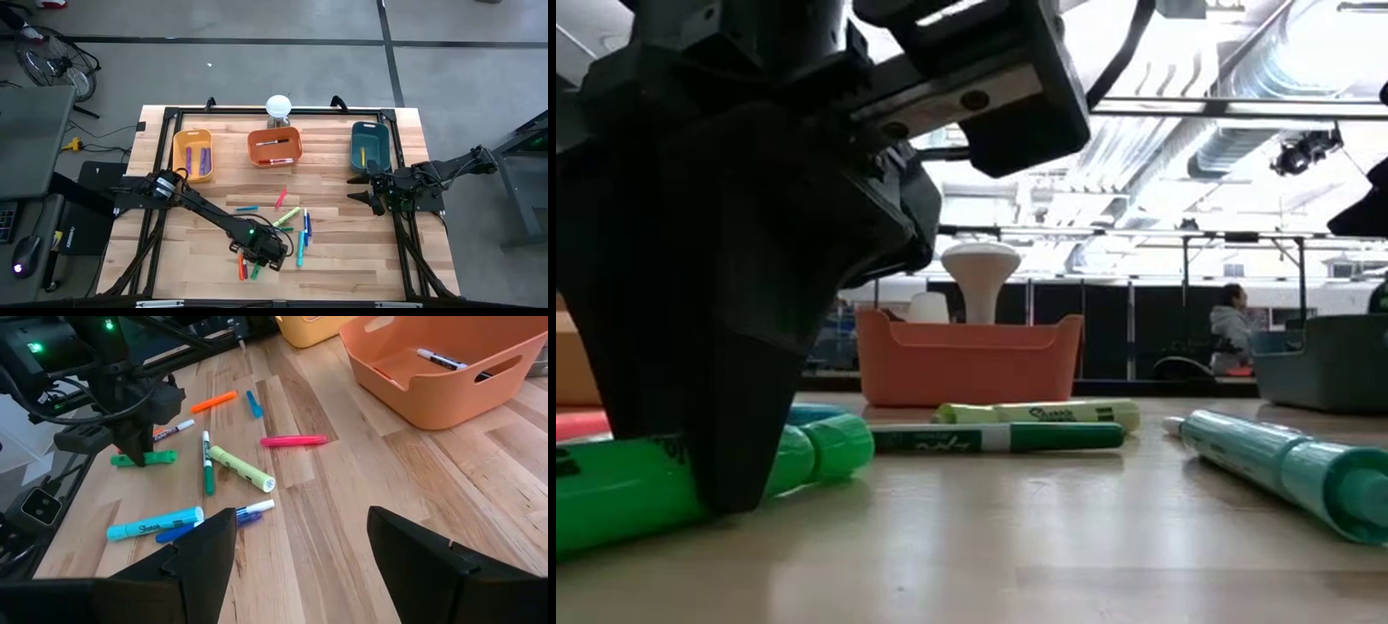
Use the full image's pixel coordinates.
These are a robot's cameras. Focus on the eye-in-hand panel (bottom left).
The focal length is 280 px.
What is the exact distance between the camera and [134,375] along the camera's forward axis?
34.3cm

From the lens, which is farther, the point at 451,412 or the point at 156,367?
the point at 156,367

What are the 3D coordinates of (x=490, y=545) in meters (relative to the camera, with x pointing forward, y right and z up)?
(0.211, 0.163, -0.058)

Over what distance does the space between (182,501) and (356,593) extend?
9.17 inches

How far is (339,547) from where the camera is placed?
247 mm

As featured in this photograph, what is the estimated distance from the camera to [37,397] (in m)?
0.28

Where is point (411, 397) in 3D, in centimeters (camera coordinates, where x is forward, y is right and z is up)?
(28.7, 13.7, 7.5)

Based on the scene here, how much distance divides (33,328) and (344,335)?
352 millimetres

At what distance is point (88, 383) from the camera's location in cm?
32.3

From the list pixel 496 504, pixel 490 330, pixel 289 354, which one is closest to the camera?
pixel 496 504

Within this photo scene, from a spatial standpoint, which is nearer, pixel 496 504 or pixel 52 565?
pixel 496 504

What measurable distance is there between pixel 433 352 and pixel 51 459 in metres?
3.46

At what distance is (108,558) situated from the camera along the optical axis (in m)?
0.32

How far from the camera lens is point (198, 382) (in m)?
0.61

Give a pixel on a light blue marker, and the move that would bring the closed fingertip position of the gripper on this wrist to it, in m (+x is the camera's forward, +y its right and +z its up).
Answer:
(155,525), offset (0.206, -0.152, -0.045)

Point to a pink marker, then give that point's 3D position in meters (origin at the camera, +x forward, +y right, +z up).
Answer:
(293, 441), at (0.356, 0.018, 0.037)

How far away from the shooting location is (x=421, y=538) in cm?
7.7

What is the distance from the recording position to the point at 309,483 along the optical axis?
309 mm

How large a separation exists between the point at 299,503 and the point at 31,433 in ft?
11.72
